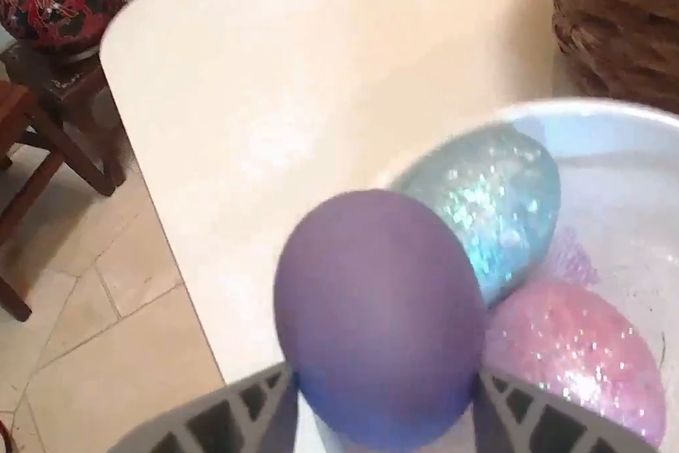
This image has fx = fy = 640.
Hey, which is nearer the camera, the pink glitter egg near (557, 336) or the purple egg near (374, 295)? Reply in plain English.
The purple egg, by the look of it.
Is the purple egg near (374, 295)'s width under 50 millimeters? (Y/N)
Y
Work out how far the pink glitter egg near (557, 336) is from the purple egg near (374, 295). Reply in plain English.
That's roughly 57 millimeters.
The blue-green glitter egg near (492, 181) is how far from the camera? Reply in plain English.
Roughly 169 millimeters.
